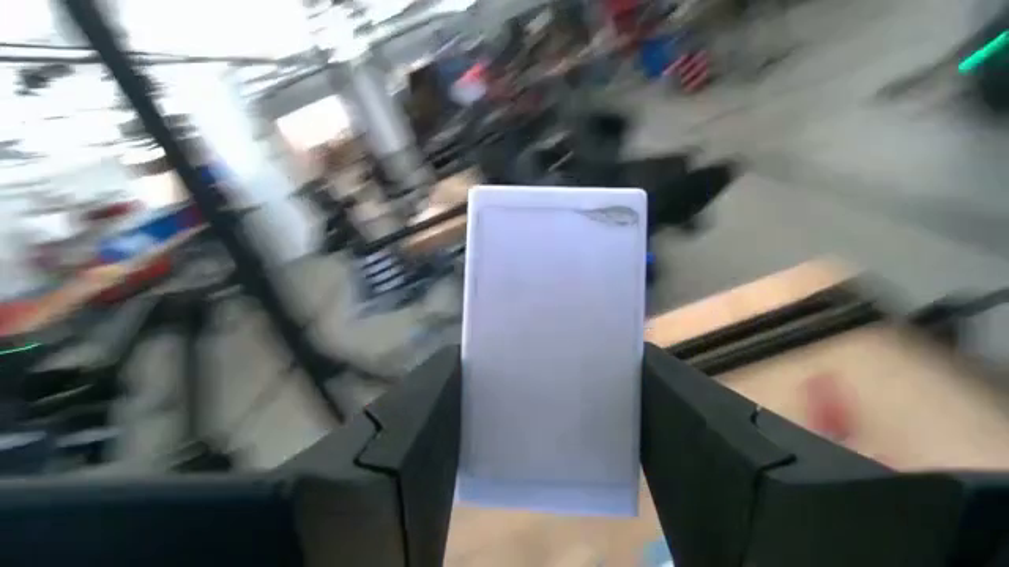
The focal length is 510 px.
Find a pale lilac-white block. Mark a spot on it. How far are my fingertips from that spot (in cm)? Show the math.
Where the fingertips would meet: pixel (551, 368), depth ≈ 10.9 cm
Pale lilac-white block: pixel (555, 339), depth ≈ 9.5 cm
Ahead = object depth - fingertip depth = 9.5 - 10.9 = -1.4 cm
Right of the fingertips ≈ -0.1 cm
Down from the fingertips ≈ -0.8 cm
Straight-line distance = √(ahead² + right² + down²) = √((-1.4)² + (-0.1)² + (-0.8)²) = 1.6 cm
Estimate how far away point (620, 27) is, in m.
5.042
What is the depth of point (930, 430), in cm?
50.4
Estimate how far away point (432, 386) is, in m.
0.083
